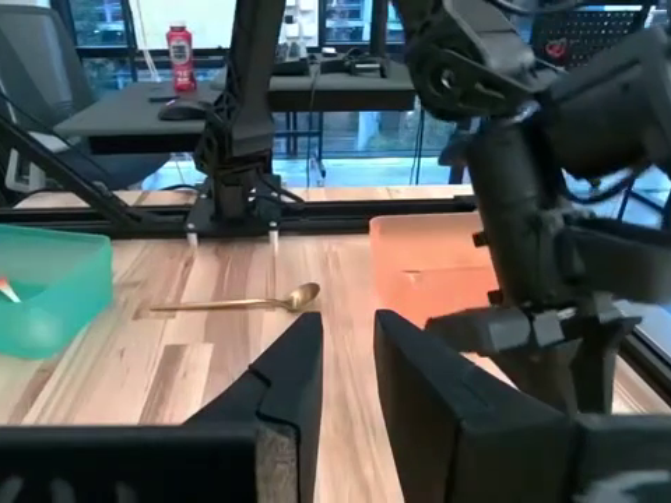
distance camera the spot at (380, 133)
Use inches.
134.5
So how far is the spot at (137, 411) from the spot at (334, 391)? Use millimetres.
154
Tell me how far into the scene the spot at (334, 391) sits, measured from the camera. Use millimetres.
367
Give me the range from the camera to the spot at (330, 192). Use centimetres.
74.7
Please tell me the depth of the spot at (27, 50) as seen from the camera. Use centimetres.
191.9
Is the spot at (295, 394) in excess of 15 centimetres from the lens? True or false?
false
